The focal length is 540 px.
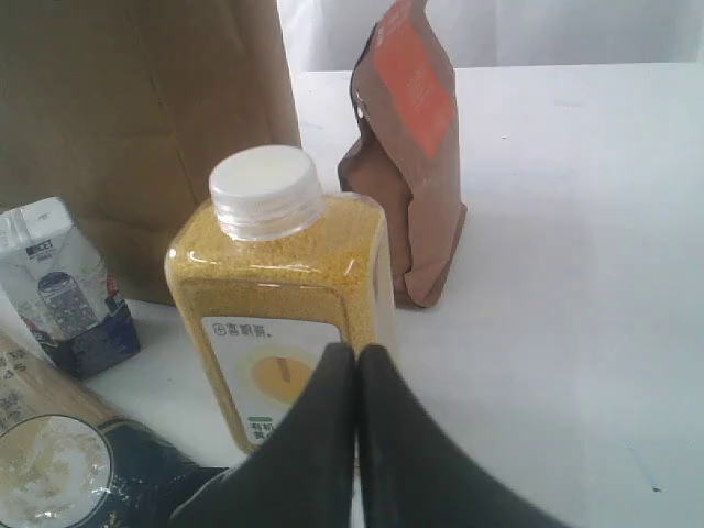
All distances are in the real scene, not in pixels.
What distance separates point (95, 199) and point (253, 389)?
17.8 cm

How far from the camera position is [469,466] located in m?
0.073

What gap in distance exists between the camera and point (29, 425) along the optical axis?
0.275 m

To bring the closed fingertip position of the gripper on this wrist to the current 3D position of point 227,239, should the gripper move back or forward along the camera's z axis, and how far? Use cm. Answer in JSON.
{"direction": "forward", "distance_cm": 8.1}

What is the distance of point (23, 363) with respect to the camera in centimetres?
30.9

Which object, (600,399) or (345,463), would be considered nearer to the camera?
(345,463)

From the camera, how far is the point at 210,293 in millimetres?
206

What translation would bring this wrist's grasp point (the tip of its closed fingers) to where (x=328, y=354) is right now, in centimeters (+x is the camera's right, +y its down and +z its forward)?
(-0.4, -0.9, -1.2)

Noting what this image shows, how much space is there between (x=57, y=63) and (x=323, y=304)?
0.203 metres

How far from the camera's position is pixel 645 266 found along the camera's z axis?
35.1cm

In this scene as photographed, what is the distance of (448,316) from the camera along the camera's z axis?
13.37 inches

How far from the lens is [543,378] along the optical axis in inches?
11.60

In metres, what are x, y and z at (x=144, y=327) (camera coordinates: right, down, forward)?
(-0.138, 0.059, 0.365)

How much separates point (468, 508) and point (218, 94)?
25.5cm

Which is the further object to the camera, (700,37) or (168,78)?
(700,37)

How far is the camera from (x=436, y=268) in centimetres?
35.6

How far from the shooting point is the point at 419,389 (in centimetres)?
29.8

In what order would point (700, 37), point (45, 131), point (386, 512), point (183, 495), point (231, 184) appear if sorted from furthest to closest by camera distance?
point (700, 37), point (45, 131), point (183, 495), point (231, 184), point (386, 512)

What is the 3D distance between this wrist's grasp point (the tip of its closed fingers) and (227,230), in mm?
99

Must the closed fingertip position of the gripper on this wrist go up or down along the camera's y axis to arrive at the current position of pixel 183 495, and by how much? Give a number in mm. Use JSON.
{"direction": "down", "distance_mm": 89}

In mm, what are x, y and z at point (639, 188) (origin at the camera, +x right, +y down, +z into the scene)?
(221, -39, 418)

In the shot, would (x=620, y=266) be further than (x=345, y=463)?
Yes

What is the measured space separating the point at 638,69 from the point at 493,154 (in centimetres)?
23.8

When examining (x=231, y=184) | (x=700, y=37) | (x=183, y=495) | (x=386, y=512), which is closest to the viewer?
(x=386, y=512)

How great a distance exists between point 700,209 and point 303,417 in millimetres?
402

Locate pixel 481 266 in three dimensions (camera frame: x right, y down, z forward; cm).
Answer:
(8.9, 1.9, 37.1)

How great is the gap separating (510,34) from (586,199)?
0.390m
